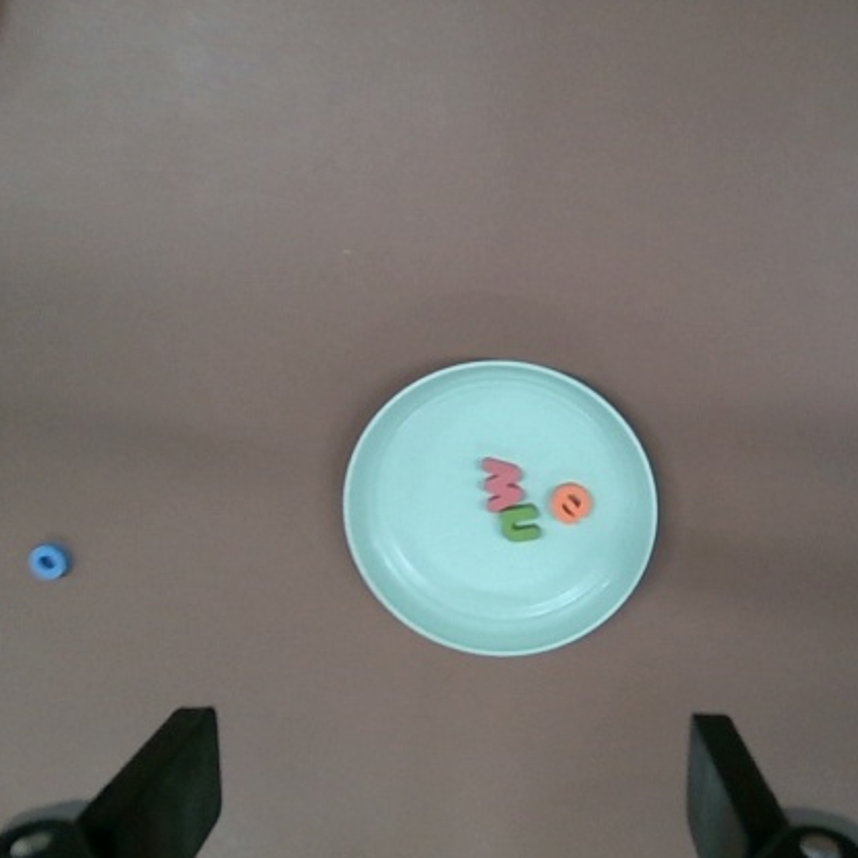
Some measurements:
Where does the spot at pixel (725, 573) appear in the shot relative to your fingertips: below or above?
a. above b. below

a

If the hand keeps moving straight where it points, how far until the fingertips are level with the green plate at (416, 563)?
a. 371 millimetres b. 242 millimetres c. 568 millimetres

a

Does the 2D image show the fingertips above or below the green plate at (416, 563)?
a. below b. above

a

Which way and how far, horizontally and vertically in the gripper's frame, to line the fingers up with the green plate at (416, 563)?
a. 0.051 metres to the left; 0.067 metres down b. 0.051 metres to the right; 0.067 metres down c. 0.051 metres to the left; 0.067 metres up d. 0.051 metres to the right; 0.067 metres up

a

